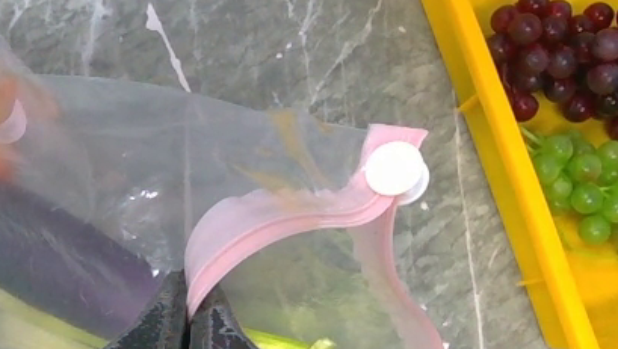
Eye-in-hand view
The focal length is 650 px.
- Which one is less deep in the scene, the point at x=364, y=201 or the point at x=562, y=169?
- The point at x=364, y=201.
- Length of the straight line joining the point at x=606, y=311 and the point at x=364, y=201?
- 355 millimetres.
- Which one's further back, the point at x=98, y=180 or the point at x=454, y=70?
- The point at x=454, y=70.
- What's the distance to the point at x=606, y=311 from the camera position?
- 460 millimetres.
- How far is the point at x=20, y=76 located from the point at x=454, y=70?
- 298 millimetres.
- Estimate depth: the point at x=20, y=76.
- 420 millimetres.
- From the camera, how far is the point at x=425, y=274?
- 446 millimetres.
